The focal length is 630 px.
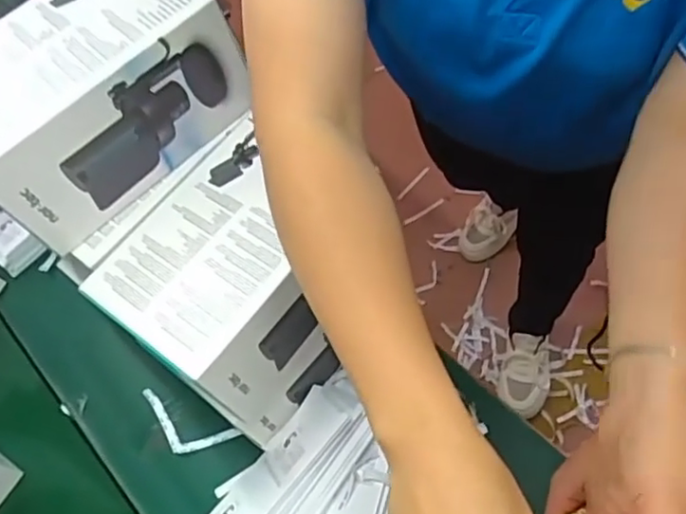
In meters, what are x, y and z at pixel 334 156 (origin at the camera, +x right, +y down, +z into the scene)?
(-0.004, -0.059, 0.374)

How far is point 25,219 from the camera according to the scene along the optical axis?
512mm

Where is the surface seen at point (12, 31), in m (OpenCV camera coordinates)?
(-0.274, -0.187, 0.545)

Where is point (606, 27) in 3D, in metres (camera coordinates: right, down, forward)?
(0.175, -0.151, 0.408)

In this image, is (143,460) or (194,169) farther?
(143,460)

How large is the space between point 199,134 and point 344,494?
0.366 m

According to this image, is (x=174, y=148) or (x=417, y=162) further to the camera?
(x=417, y=162)

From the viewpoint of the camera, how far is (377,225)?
14.85 inches

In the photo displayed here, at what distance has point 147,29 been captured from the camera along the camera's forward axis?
0.508m

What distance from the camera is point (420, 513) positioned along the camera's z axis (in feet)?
1.026

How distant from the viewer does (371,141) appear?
1616 millimetres

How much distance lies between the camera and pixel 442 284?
1.603 meters

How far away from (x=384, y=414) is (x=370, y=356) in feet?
0.110

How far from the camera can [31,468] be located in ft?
2.840

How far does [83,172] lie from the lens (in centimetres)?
52.4

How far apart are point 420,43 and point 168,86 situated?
0.699 ft

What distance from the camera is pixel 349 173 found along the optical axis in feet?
1.243

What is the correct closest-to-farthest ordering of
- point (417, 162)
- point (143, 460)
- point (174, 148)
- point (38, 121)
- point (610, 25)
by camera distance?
point (610, 25) < point (38, 121) < point (174, 148) < point (143, 460) < point (417, 162)

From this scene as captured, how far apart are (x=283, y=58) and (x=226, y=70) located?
0.206 meters

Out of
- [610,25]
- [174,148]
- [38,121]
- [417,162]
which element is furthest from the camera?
[417,162]

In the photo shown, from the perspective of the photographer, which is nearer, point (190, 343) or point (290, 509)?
point (190, 343)

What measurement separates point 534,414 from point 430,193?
70.3 centimetres

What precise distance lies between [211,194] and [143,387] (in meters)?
0.293
